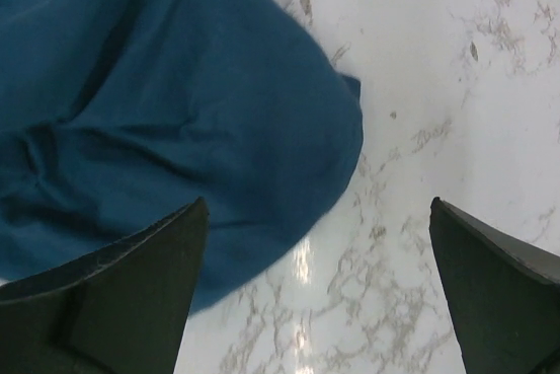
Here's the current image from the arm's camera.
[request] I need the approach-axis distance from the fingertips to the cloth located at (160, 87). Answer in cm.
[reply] about 10.7 cm
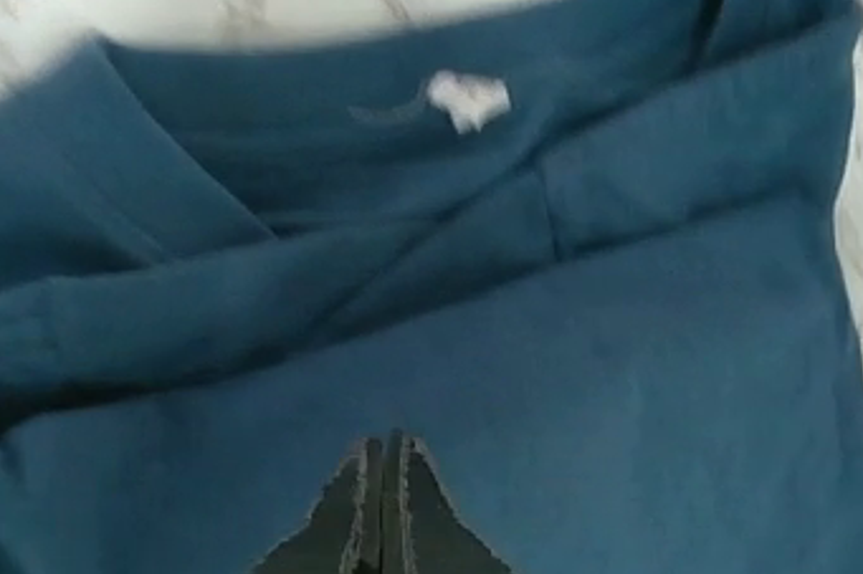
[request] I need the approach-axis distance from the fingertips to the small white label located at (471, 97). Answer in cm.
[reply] about 11.5 cm
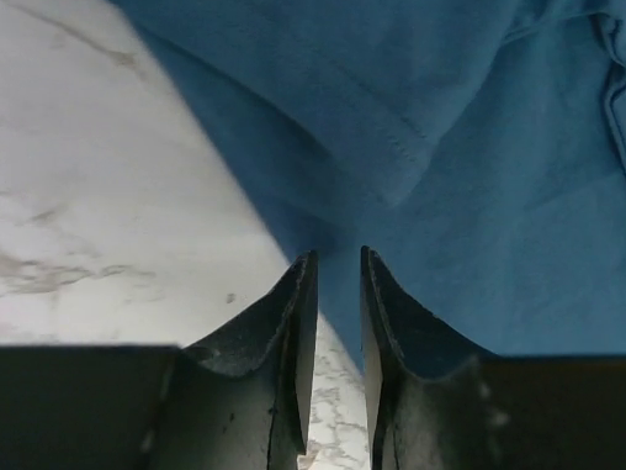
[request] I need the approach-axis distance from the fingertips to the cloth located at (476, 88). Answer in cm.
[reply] about 2.9 cm
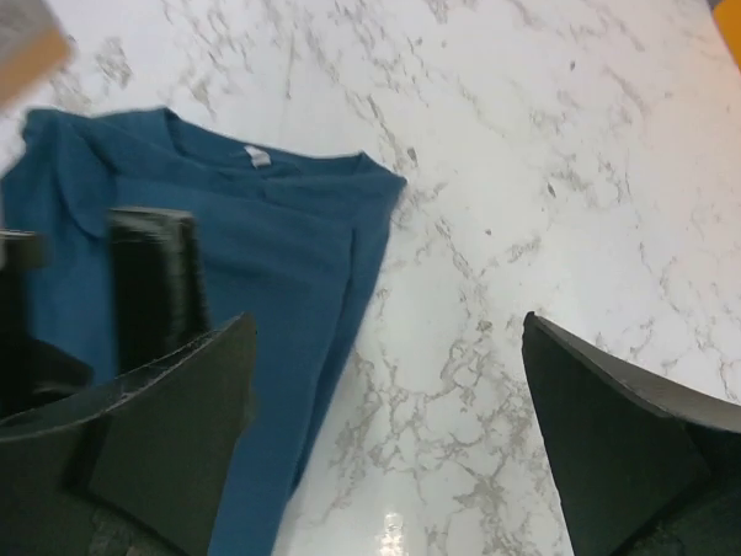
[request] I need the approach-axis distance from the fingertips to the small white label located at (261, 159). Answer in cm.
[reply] about 21.9 cm
